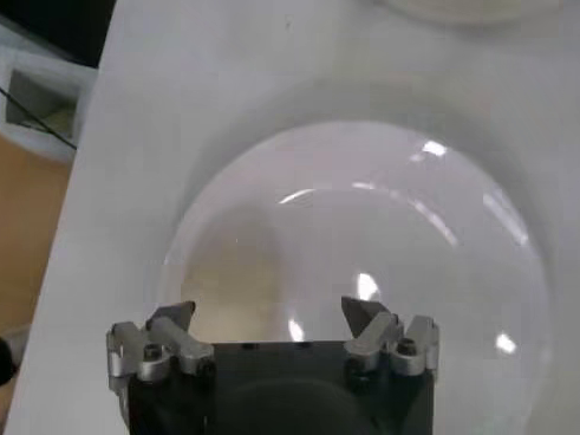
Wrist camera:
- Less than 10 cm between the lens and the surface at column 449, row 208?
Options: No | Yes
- No
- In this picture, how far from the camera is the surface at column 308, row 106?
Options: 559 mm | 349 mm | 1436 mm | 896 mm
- 349 mm
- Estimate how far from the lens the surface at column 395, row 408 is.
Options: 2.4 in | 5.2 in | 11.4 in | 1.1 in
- 5.2 in
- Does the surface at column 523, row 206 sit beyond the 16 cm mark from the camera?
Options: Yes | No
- Yes
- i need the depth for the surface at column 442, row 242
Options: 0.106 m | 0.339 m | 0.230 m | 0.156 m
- 0.339 m
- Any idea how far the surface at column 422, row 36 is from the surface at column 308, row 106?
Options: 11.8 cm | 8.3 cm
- 11.8 cm
